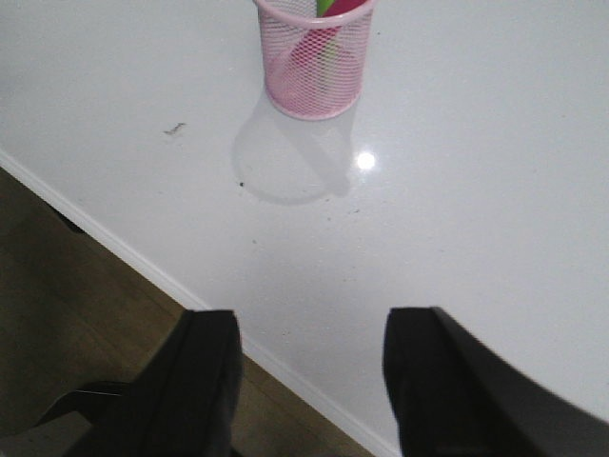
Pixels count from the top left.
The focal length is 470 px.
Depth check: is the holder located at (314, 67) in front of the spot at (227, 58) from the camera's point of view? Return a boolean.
true

